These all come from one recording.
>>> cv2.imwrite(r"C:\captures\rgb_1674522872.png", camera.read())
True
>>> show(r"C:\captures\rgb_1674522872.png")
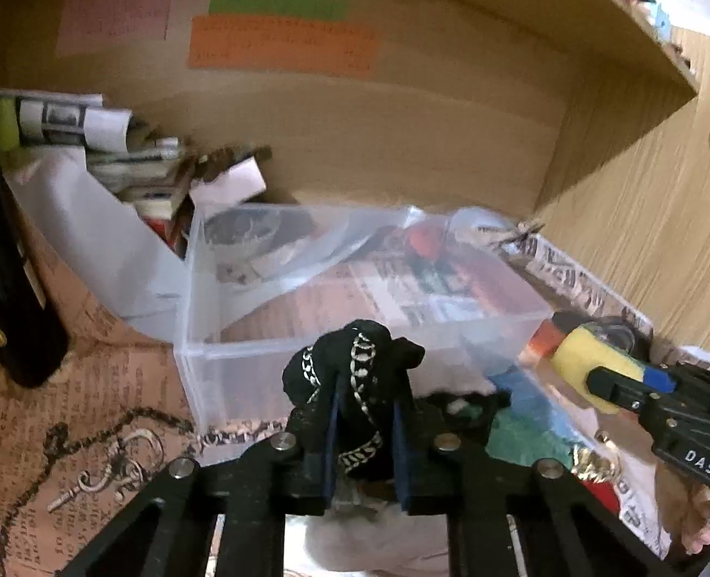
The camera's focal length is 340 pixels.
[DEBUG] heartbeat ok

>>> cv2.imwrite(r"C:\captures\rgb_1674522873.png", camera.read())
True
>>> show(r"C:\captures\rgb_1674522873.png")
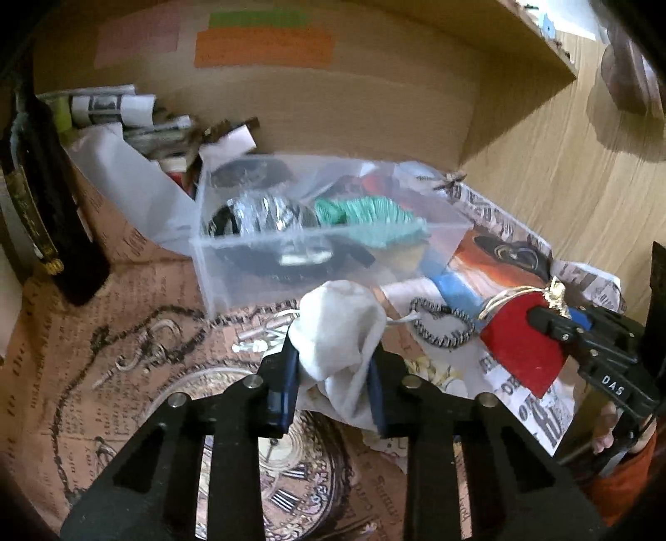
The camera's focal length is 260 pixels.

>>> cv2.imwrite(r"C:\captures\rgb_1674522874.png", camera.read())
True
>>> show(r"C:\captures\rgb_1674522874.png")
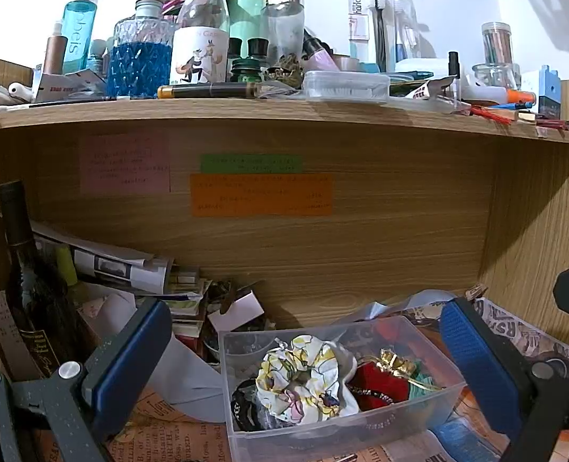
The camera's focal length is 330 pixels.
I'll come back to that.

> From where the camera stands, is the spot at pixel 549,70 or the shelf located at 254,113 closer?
the shelf located at 254,113
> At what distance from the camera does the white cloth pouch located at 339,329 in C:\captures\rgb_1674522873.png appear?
9.7 cm
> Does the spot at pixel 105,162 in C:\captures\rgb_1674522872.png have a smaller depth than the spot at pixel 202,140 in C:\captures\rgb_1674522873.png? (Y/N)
Y
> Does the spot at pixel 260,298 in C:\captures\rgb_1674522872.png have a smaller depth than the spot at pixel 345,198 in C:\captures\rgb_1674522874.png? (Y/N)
Y
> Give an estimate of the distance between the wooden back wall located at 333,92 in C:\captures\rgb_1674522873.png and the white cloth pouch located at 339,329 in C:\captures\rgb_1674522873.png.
38.4 cm
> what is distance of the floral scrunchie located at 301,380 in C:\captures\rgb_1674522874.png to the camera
29.2 cm
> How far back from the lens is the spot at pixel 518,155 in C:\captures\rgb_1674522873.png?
33.7 cm
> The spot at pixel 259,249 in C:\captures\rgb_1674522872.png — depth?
31.3 cm
